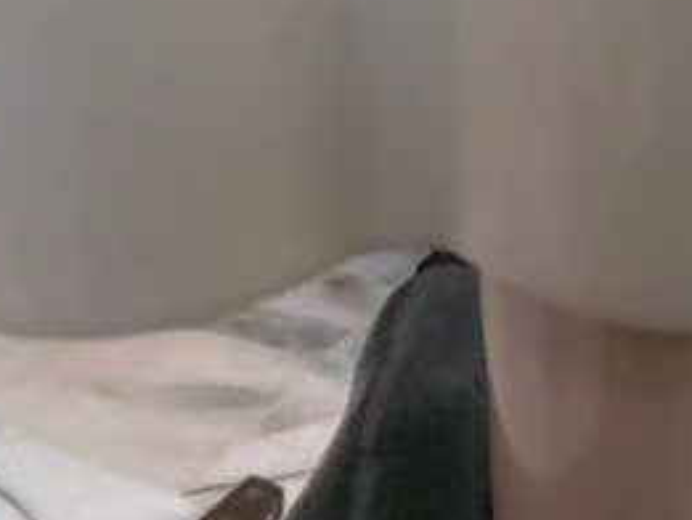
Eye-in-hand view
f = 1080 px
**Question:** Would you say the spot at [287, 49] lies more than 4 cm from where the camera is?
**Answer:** yes

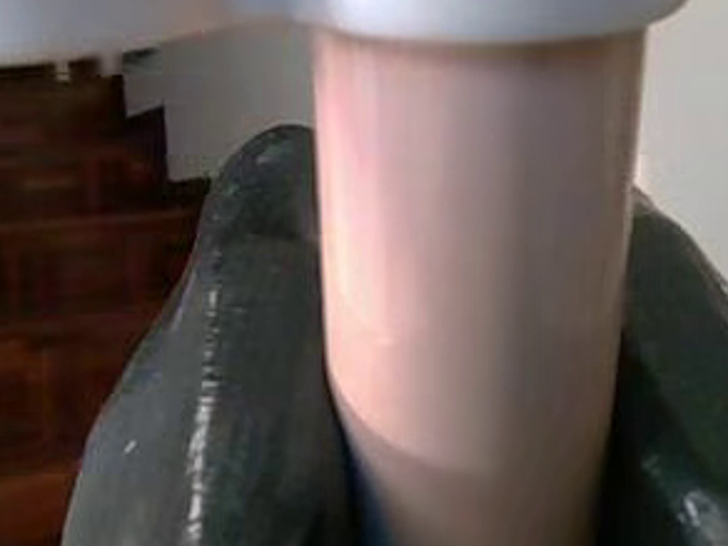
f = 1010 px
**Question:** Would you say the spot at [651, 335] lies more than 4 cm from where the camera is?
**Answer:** yes

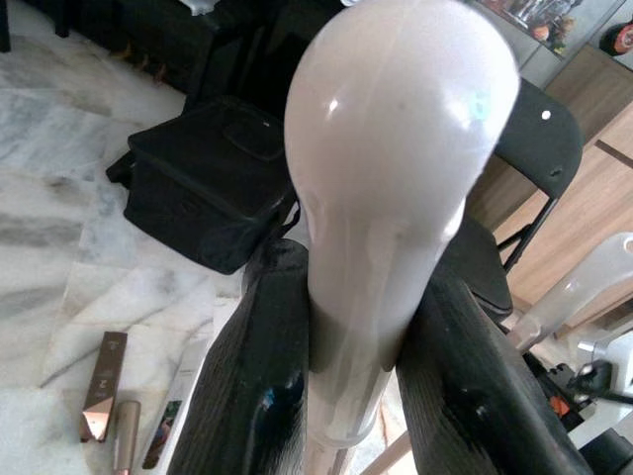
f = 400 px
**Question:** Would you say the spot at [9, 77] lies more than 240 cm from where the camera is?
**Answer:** no

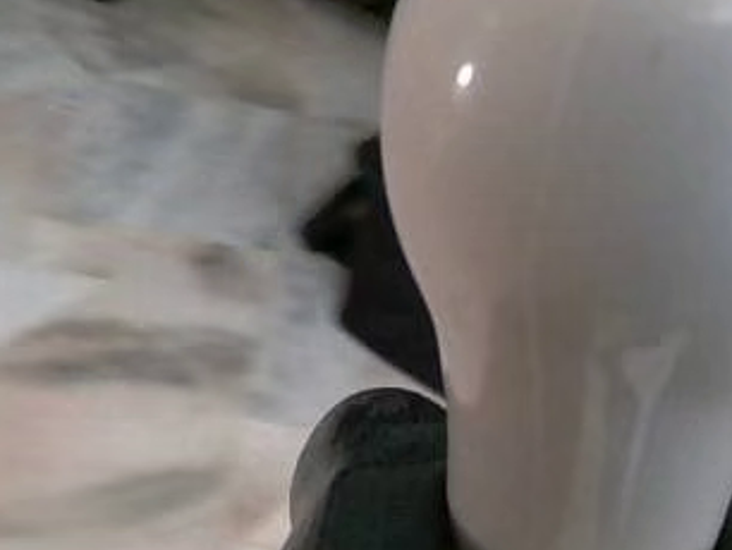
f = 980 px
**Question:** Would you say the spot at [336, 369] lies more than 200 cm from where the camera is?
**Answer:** no

